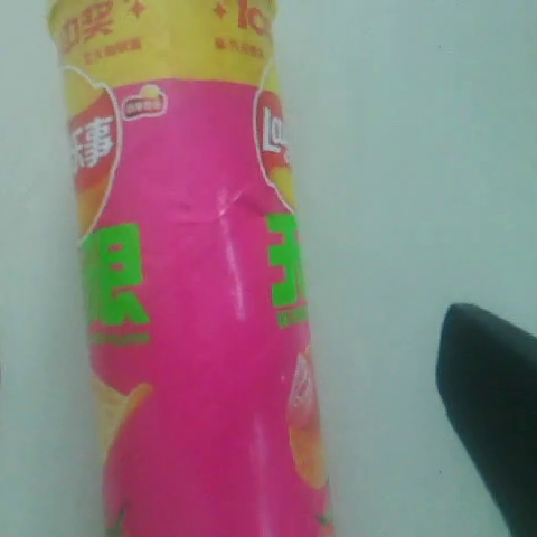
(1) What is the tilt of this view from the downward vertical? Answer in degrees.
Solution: 6
